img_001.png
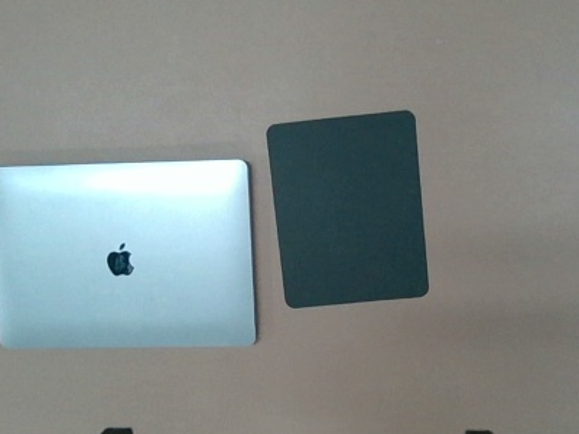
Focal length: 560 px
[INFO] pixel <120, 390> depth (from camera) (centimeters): 67.2
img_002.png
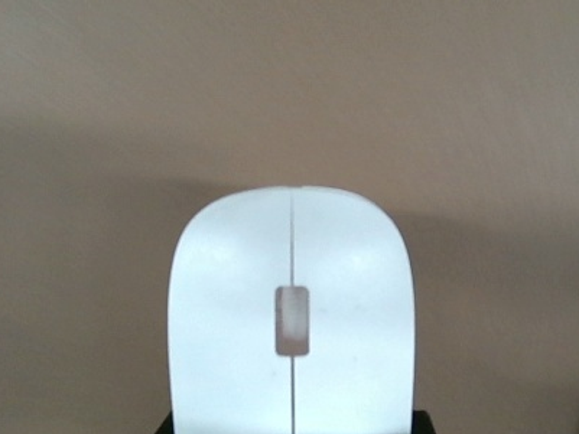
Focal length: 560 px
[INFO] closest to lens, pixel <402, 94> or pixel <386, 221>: pixel <386, 221>
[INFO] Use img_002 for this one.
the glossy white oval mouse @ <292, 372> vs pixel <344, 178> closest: glossy white oval mouse @ <292, 372>
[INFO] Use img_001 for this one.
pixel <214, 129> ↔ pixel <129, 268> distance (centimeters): 18.7
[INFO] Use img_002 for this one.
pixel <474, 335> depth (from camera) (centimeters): 19.8
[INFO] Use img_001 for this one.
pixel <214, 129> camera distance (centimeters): 63.5
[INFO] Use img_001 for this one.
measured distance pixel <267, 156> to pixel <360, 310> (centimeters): 20.3
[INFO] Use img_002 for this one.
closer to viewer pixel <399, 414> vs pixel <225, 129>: pixel <399, 414>
